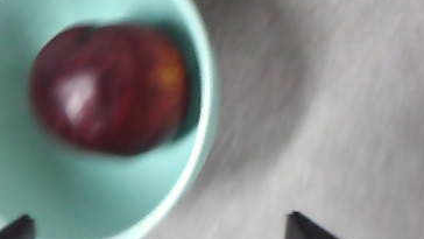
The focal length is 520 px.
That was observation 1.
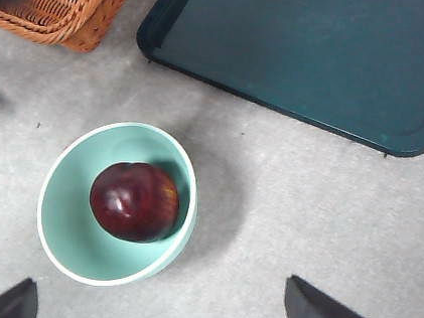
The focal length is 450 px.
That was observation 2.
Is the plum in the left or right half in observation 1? Left.
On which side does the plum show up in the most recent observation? Left.
